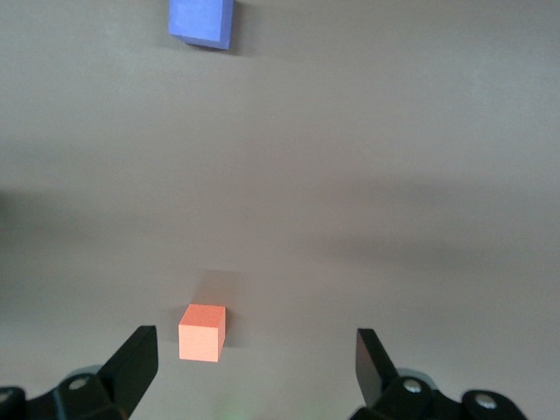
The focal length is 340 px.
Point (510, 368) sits 23.3 in from the camera.
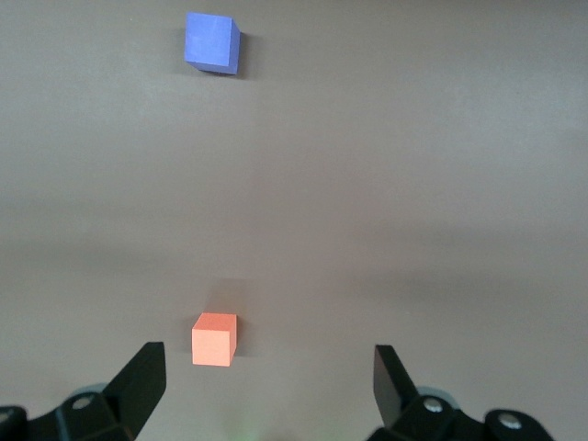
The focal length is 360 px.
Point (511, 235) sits 22.8 in from the camera.
